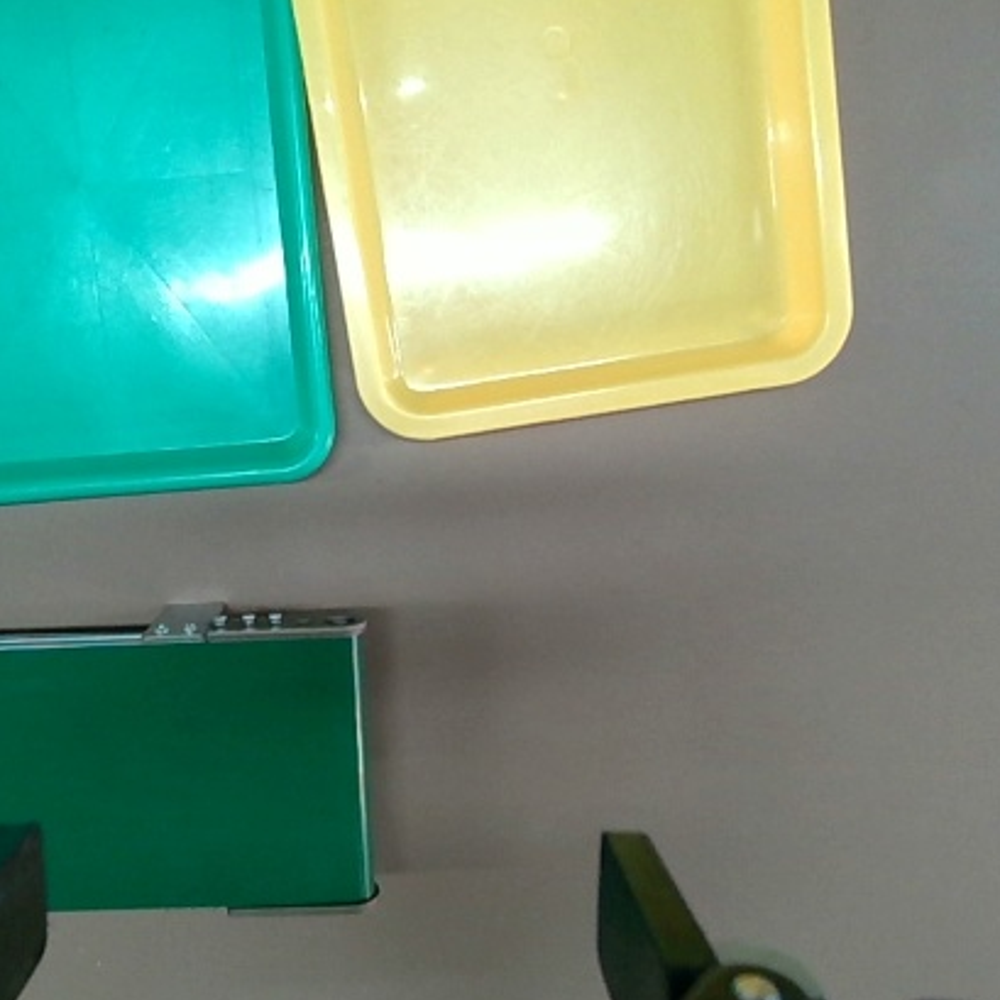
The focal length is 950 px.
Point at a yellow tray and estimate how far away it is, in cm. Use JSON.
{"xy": [573, 116], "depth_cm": 50.7}
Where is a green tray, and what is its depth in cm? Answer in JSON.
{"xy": [69, 133], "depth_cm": 51.3}
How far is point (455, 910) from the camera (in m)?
0.586
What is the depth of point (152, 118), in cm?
51.1
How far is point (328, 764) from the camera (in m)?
0.499
